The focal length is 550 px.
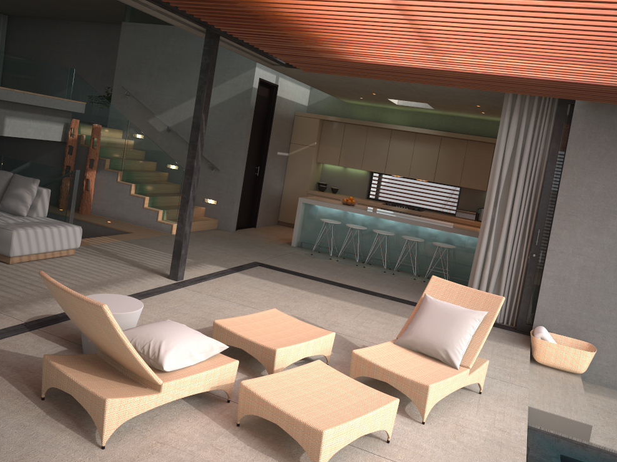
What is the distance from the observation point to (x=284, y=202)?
12.3 m

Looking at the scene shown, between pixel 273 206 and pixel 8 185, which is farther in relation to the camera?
pixel 273 206

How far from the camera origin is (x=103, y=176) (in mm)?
9839

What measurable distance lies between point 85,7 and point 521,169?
36.4 ft

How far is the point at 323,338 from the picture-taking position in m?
4.64

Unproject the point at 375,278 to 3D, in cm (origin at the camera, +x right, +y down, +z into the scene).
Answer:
(103, 72, 852)

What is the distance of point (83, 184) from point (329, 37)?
6.90 metres

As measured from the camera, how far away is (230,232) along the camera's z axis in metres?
10.4

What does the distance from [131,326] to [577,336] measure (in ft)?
16.2

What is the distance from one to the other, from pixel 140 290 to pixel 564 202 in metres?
4.85

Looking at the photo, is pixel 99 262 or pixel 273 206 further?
pixel 273 206

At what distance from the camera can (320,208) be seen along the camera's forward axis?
9989 millimetres

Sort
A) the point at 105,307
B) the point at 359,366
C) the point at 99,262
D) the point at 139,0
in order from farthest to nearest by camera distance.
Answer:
the point at 99,262 > the point at 139,0 > the point at 359,366 > the point at 105,307

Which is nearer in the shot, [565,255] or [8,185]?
[565,255]

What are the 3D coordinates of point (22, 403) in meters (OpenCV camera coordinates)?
(-1.73, 1.04, 3.44)

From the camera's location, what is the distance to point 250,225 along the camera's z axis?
37.6ft

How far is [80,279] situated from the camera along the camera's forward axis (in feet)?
19.8

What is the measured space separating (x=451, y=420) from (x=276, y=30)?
3472mm

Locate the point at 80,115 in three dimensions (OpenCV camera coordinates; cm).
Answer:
(-422, -214, 1007)

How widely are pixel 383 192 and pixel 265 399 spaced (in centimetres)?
922

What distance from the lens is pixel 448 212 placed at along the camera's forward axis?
38.4 feet

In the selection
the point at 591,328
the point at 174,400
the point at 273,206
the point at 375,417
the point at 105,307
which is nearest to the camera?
the point at 105,307

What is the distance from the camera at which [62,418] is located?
3353 millimetres
